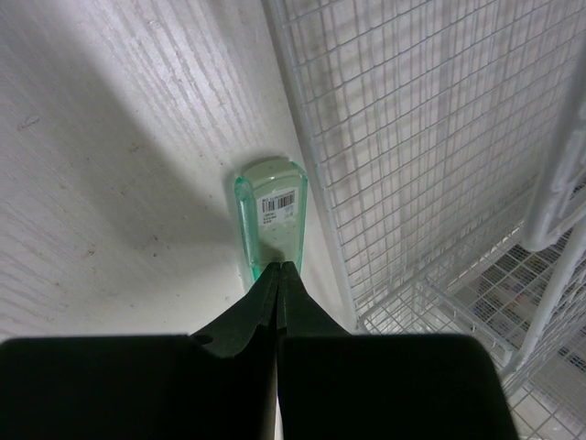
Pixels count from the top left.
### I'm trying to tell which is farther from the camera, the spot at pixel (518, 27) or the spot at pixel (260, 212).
the spot at pixel (518, 27)

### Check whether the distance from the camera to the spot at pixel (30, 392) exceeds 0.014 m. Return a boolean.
true

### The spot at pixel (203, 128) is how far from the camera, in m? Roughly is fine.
about 0.11 m

